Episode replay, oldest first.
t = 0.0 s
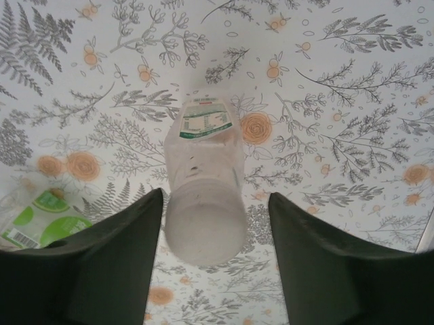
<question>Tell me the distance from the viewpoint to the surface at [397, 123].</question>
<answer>Roughly 317 millimeters from the viewpoint.</answer>
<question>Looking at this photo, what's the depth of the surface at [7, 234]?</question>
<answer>I'd say 297 millimeters.</answer>
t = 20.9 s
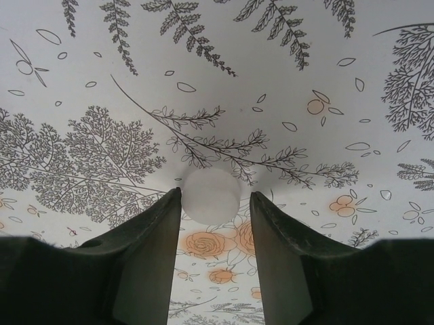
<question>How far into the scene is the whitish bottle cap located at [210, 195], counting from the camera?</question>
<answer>About 135 millimeters from the camera.</answer>
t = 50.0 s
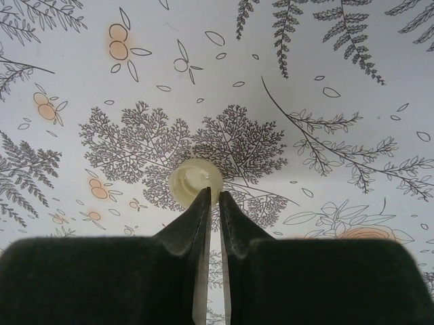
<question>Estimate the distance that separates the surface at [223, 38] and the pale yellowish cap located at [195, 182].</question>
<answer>Somewhere around 78 millimeters.</answer>
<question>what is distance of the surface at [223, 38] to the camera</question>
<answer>It's about 120 millimeters away.</answer>
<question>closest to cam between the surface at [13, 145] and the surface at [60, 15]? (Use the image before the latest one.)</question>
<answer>The surface at [60, 15], by the look of it.</answer>
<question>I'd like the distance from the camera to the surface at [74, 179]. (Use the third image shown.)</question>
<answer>178 millimeters.</answer>
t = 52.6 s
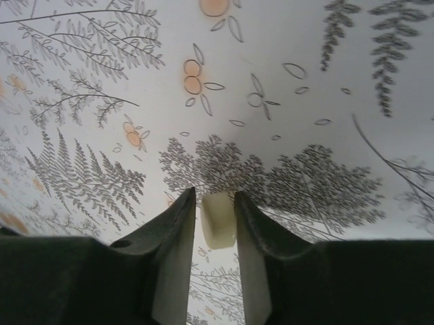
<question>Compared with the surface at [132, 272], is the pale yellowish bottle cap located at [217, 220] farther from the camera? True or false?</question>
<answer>true</answer>
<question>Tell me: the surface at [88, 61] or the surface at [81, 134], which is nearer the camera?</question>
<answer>The surface at [88, 61] is nearer the lens.</answer>
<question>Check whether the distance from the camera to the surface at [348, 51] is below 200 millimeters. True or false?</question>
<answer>true</answer>
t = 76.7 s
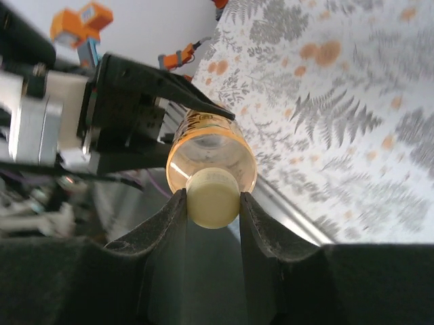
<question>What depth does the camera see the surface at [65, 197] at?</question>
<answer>1312 millimeters from the camera.</answer>
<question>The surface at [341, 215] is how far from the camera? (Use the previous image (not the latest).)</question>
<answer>Close to 126 millimeters.</answer>
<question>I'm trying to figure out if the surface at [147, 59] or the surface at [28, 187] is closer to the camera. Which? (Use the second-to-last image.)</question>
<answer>The nearer one is the surface at [147, 59].</answer>
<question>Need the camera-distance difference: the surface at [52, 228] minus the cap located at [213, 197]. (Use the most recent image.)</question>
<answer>The surface at [52, 228] sits 1204 millimeters further back.</answer>
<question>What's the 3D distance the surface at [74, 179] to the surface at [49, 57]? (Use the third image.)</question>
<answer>It's about 79 millimeters.</answer>
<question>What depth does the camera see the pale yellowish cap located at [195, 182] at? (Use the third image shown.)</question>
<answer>Maybe 155 millimeters.</answer>
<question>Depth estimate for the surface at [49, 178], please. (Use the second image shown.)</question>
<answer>Around 156 millimeters.</answer>
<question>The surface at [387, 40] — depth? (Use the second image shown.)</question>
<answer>The depth is 102 millimeters.</answer>
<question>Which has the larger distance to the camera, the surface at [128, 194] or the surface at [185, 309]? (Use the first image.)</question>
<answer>Farther: the surface at [185, 309]</answer>
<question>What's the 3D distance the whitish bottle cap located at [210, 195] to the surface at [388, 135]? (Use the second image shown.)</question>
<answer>approx 90 millimeters</answer>
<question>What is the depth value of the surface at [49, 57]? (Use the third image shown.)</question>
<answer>Somewhere near 136 millimeters.</answer>
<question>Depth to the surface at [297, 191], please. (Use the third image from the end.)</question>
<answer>The camera is 157 millimeters from the surface at [297, 191].</answer>
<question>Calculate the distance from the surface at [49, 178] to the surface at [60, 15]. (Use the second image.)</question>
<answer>Approximately 92 millimeters.</answer>
